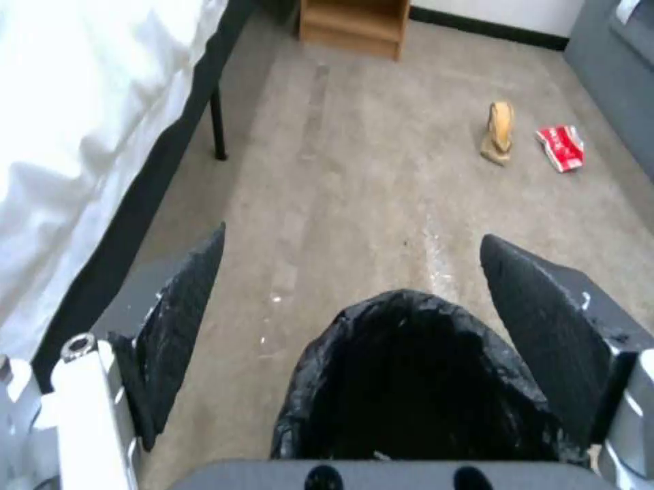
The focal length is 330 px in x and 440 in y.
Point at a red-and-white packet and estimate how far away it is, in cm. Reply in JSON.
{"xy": [561, 148], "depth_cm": 107.2}
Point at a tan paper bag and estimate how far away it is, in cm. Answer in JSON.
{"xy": [498, 131], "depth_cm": 99.7}
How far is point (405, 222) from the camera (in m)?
0.82
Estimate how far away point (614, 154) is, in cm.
114.5
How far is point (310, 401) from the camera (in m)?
0.28
